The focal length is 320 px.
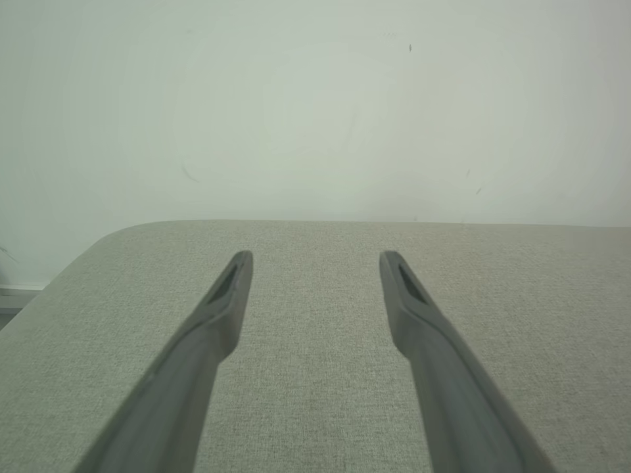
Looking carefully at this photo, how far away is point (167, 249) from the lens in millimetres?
396

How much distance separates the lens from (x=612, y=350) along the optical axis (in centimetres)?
26.3

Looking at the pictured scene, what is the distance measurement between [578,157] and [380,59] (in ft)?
1.398

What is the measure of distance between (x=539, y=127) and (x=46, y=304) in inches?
30.50

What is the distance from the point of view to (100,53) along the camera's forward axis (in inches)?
19.38

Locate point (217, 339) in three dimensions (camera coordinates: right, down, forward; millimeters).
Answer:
(-24, 25, 78)

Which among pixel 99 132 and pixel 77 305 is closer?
pixel 77 305

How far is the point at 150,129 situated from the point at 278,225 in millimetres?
314

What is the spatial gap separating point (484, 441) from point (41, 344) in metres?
0.354

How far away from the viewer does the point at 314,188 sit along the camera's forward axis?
0.614 meters

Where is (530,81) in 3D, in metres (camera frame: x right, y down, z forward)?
(0.363, -0.263, 0.525)

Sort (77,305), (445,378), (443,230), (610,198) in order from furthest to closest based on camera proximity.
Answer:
1. (610,198)
2. (443,230)
3. (77,305)
4. (445,378)

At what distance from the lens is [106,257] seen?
1.288 ft

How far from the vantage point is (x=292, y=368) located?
247 mm

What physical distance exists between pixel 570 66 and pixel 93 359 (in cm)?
76.6

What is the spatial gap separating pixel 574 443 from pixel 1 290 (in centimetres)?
102.4

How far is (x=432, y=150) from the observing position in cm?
58.3

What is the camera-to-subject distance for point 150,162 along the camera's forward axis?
0.583 metres

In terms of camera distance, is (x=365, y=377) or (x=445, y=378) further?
(x=365, y=377)

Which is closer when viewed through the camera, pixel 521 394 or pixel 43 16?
pixel 521 394

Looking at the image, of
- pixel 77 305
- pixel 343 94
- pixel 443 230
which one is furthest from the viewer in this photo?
pixel 343 94

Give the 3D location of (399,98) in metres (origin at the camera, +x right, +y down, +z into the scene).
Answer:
(0.142, -0.235, 0.537)

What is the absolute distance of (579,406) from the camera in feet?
0.735
